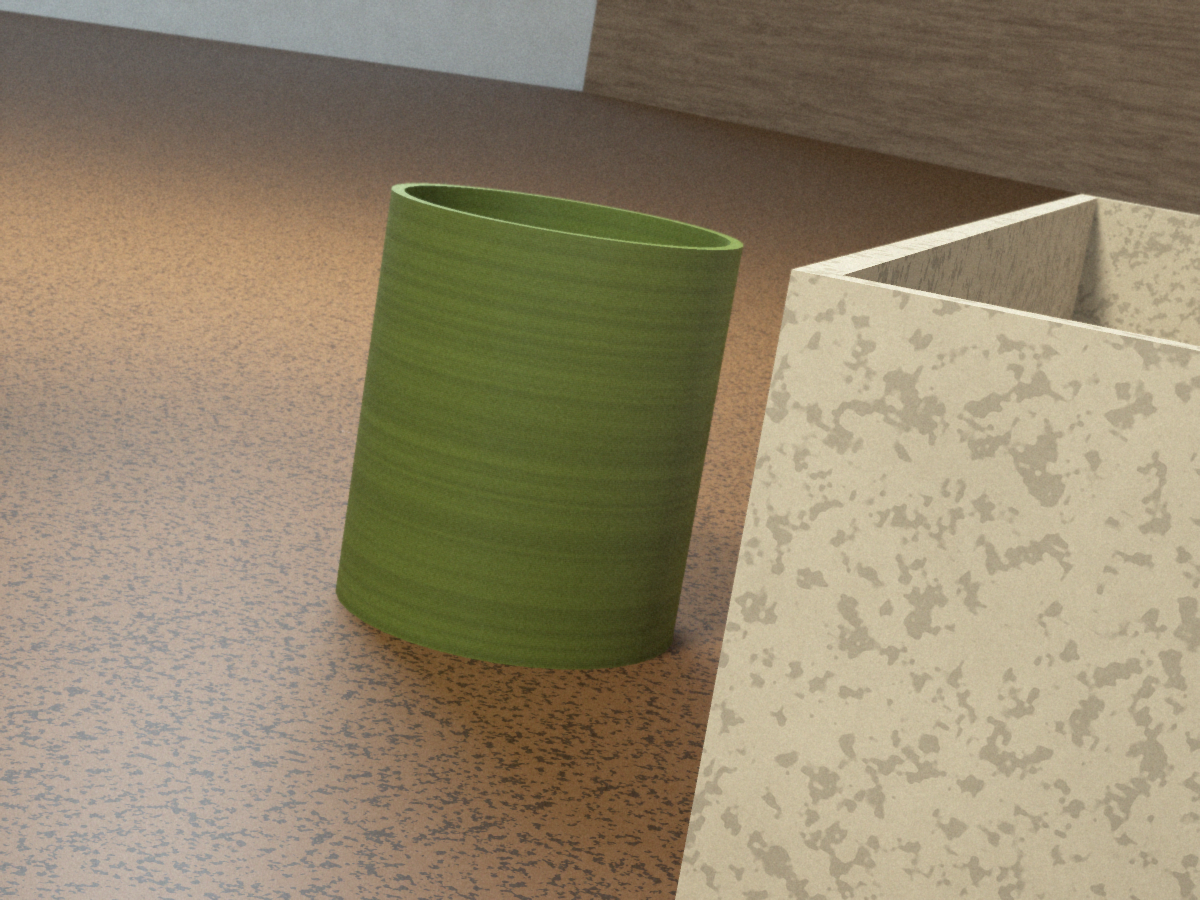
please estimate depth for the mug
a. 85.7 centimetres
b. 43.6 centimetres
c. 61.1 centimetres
b. 43.6 centimetres

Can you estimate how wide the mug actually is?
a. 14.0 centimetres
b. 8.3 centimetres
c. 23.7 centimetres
b. 8.3 centimetres

